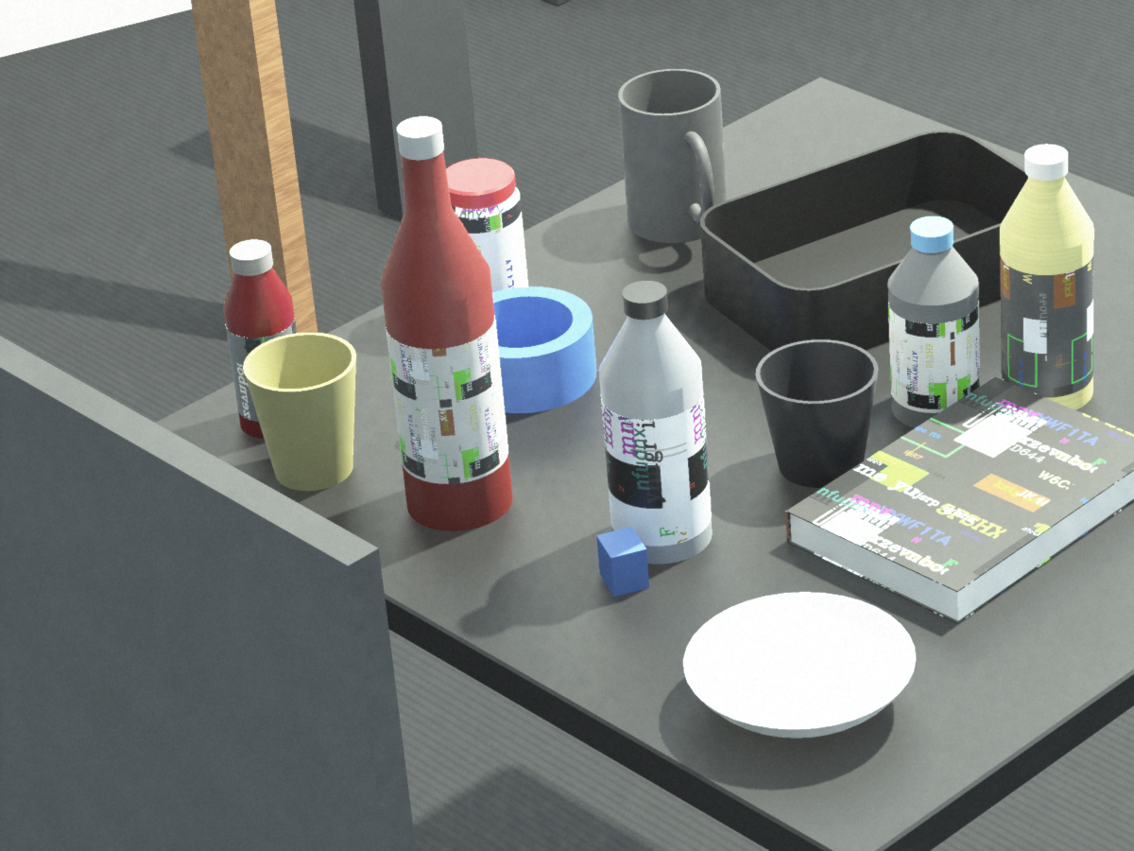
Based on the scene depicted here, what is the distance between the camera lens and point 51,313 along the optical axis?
13.929 feet

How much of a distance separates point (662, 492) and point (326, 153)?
218.2 cm

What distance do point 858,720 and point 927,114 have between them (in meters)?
2.352

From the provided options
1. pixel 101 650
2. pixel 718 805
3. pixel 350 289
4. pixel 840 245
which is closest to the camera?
pixel 101 650

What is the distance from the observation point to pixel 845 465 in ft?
8.260

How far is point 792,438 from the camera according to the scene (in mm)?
2503

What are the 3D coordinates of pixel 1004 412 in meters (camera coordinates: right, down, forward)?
(0.312, -0.009, 2.542)

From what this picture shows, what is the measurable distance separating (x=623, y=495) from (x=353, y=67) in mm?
2387

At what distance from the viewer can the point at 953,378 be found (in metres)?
2.557

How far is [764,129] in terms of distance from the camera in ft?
9.834

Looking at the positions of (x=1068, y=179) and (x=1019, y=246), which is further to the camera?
(x=1068, y=179)

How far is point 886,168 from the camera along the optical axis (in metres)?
2.827

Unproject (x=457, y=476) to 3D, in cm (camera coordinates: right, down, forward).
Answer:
(-7.6, 3.5, 249.0)

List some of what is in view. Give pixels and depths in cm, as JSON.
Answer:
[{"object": "bottle", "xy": [443, 351], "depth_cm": 243.6}, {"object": "bowl", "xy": [799, 664], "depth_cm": 234.2}]

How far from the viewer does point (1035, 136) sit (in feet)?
14.561

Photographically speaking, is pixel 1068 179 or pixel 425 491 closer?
pixel 425 491

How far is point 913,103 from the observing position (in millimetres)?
4539

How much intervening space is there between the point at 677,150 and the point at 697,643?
593 mm
